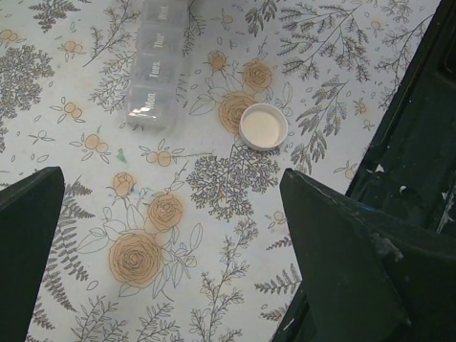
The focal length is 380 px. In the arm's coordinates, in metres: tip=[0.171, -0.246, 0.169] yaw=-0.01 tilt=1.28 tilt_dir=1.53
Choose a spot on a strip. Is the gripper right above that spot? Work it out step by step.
Strip: at (153, 62)
Spot straight below the gripper: (158, 231)
Offset right in the image ≈ -0.007 m
Offset up in the image ≈ 0.131 m
Image right, in the arm's axes = (cos(yaw), sin(yaw)) = (cos(-0.01), sin(-0.01)) = (1.000, -0.010)
Image up, in the arm's axes = (-sin(yaw), cos(yaw)) = (0.010, 1.000)
Move = offset right * image right + offset up * image up = -0.007 * (1.000, -0.010) + 0.131 * (0.010, 1.000) = (-0.006, 0.131) m
Target = tip + move = (0.171, -0.246) + (-0.006, 0.131) = (0.165, -0.115) m
Distance to move = sqrt((-0.006)^2 + 0.131^2) = 0.131 m
Lined up (within 0.02 m)? 0.131 >= 0.02, so no
